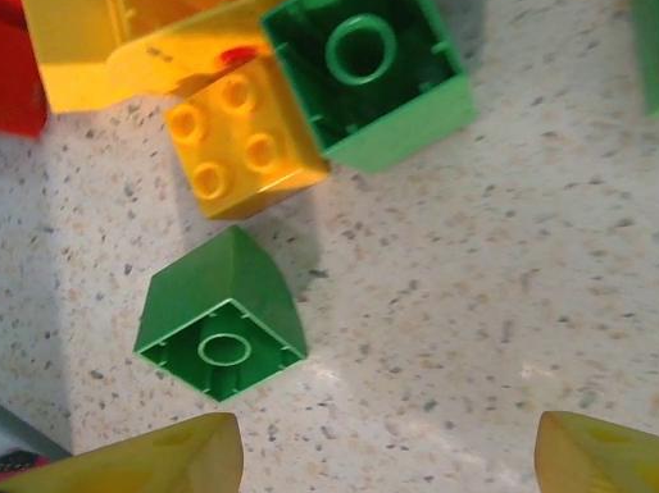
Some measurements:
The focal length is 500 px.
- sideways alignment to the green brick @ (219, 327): Left: 4.2 cm
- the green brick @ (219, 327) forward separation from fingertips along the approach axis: 3.8 cm
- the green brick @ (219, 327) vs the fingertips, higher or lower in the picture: Higher
